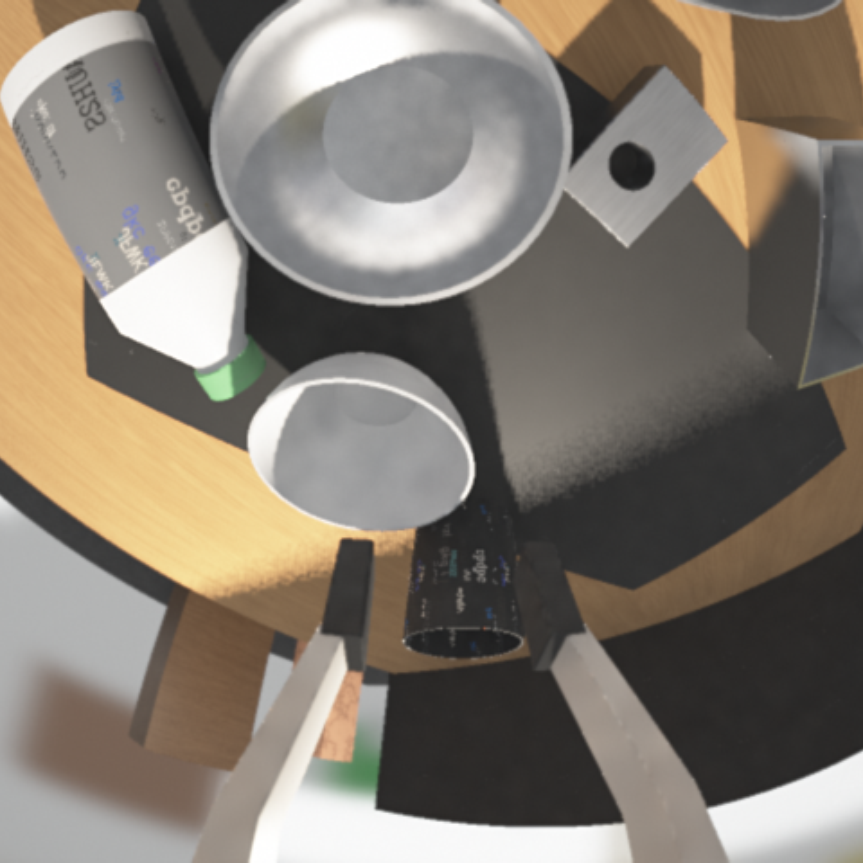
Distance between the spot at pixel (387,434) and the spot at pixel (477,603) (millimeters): 107
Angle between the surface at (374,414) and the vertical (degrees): 90
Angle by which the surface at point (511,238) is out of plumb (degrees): 7
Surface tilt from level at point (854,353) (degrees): 90
